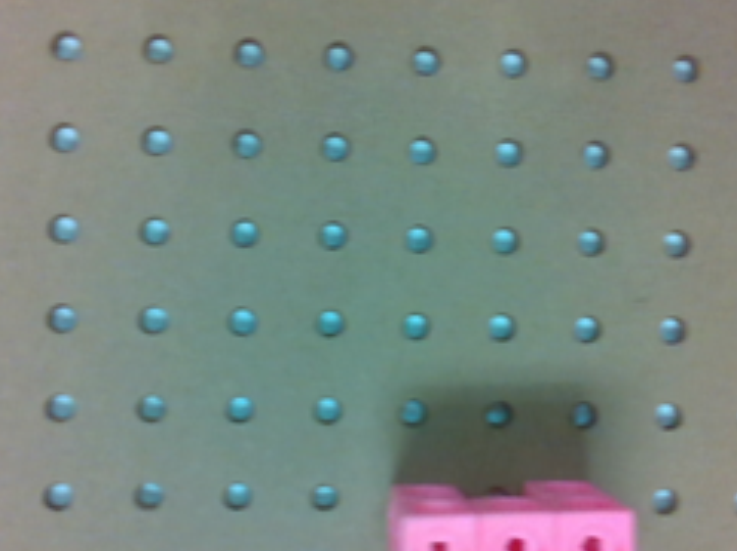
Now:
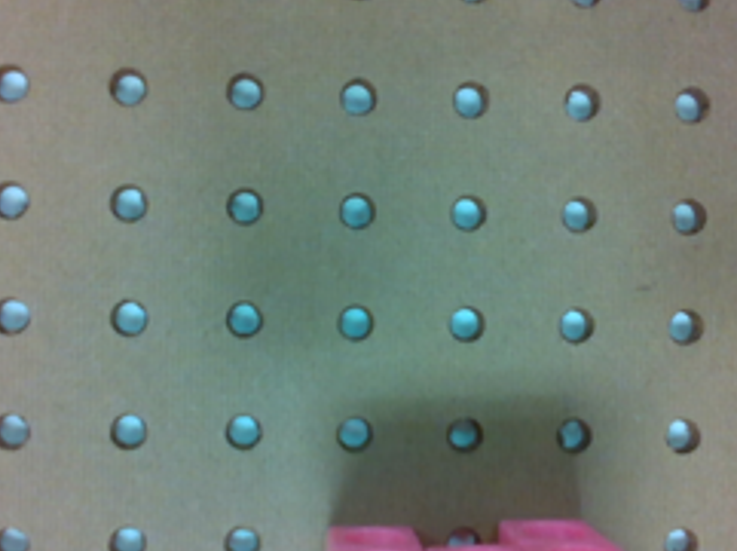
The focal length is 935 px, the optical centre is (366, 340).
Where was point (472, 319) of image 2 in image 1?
[506, 323]
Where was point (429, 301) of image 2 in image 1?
[473, 309]
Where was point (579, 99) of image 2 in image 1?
[593, 151]
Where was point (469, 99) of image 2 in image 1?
[507, 151]
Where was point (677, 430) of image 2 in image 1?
[664, 411]
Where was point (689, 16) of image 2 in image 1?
[682, 86]
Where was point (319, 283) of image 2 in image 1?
[388, 294]
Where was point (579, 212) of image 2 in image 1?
[592, 240]
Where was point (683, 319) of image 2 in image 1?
[671, 324]
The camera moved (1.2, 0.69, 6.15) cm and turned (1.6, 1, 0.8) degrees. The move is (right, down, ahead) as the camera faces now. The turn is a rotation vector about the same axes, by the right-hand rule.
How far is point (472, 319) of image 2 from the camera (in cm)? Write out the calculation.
Match in image 1: (506, 323)
Lens distortion: small
Without the rotation = (506, 323) rotated by (-1.6, -1, -0.8) degrees = (489, 347)
Parallax in y = 347 - 319 = 28 px
Pixels from centre = 347 - 340 = 7 px
Depth = (focal length * move down - pixels from centre * move ahead) / parallax = (935 * 0.69 - 7 * 6.15) / 28 = (645.15 - 43.05) / 28 = 602.1 / 28 = 21.5 cm
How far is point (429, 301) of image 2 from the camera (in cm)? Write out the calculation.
Match in image 1: (473, 309)
Lens distortion: small
Without the rotation = (473, 309) rotated by (-1.6, -1, -0.8) degrees = (456, 334)
Parallax in y = 334 - 301 = 33 px
Pixels from centre = 334 - 340 = -6 px
Depth = (focal length * move down - pixels from centre * move ahead) / parallax = (935 * 0.69 - (-6) * 6.15) / 33 = (645.15 - (-36.9)) / 33 = 682.05 / 33 = 20.7 cm
